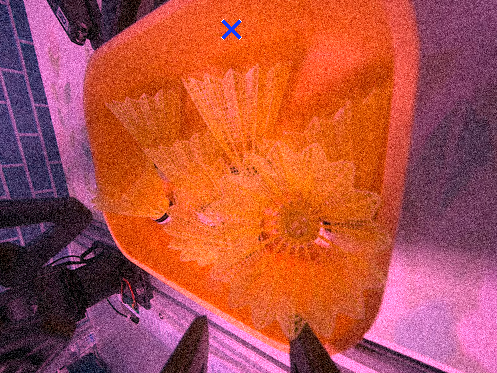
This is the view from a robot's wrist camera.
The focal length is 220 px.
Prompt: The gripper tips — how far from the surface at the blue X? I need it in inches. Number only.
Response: 5.5

